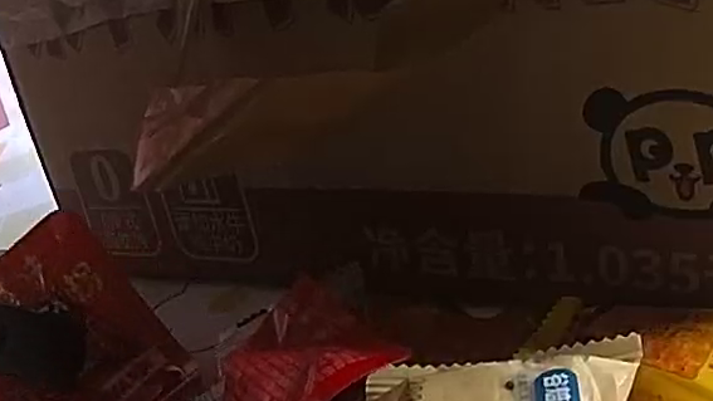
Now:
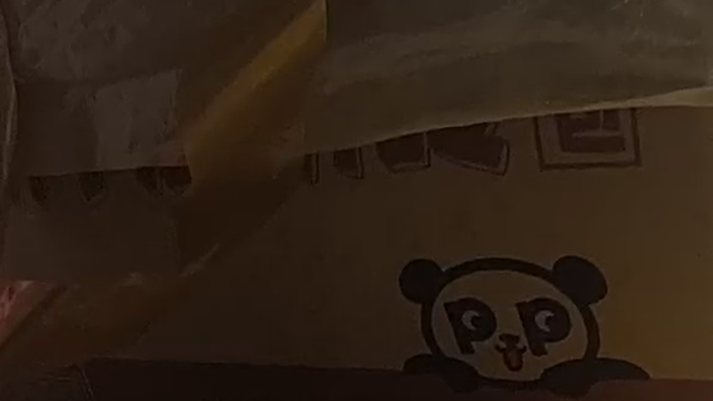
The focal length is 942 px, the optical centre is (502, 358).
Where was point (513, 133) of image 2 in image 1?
out of view
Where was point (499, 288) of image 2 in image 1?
[679, 118]
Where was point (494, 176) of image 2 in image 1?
[684, 11]
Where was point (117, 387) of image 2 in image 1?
[279, 216]
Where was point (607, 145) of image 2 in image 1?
out of view
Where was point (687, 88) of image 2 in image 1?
out of view
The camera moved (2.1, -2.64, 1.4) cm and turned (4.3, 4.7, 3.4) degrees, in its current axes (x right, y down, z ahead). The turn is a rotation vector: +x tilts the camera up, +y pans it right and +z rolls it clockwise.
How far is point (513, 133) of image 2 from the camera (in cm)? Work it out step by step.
In image 1: out of view, so can't triangulate
Estimated depth ~ 18.1 cm
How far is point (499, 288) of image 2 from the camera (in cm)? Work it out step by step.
In image 1: (679, 118)
Lens distortion: too large to triangulate
Estimated depth ~ 20.2 cm
